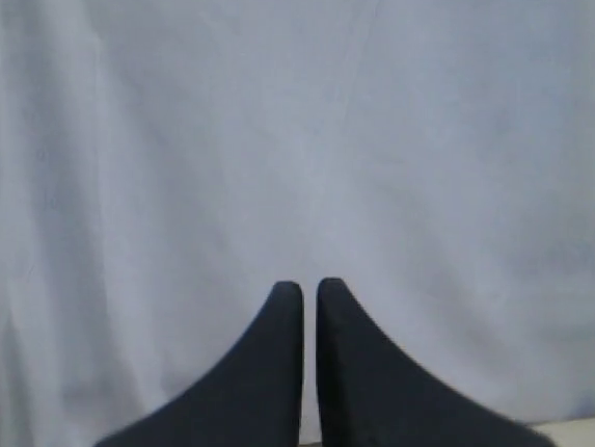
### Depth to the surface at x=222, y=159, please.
67.7 centimeters

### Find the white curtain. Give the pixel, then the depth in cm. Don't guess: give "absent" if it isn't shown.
x=291, y=125, 65.9 centimeters

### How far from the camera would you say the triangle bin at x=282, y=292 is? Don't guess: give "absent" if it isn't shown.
absent

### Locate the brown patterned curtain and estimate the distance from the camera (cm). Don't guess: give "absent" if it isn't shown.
absent

